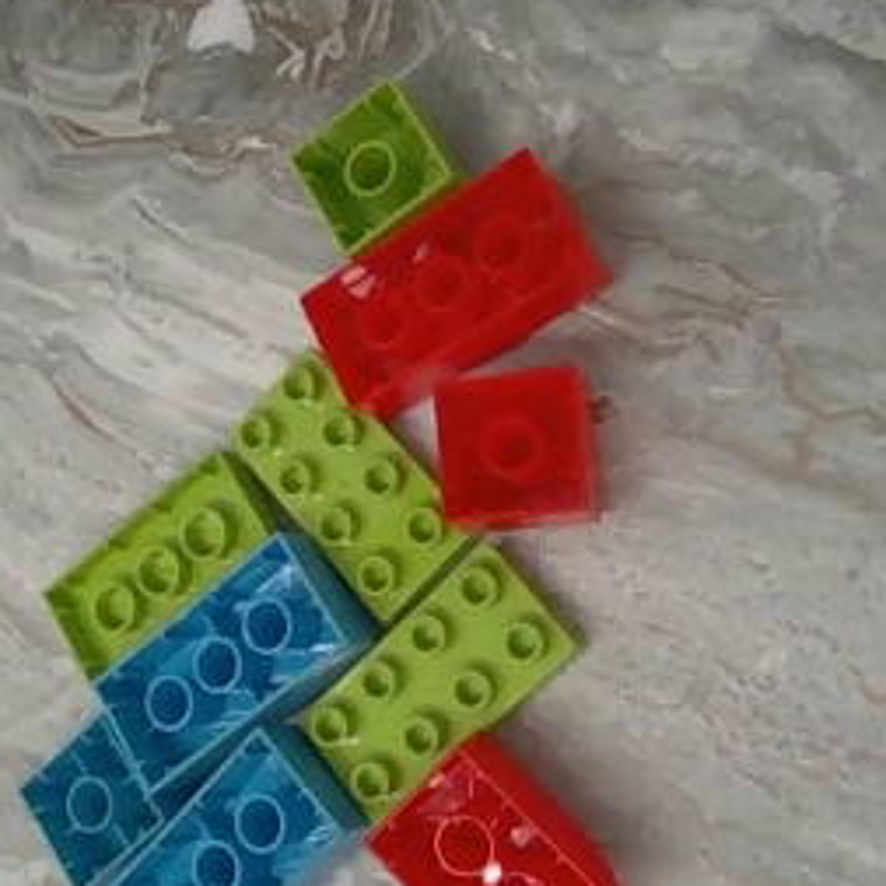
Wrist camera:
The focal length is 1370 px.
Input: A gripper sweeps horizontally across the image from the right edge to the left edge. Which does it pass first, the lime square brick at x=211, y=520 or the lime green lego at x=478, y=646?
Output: The lime green lego
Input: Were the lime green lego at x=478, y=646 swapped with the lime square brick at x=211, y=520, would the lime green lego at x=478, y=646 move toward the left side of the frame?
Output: Yes
